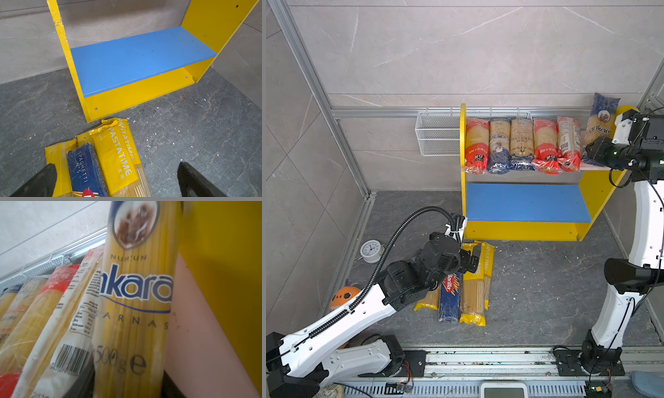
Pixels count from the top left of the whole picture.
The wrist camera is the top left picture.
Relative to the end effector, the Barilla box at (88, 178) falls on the left.
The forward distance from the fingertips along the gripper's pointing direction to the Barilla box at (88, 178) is one hundred twenty-five millimetres.
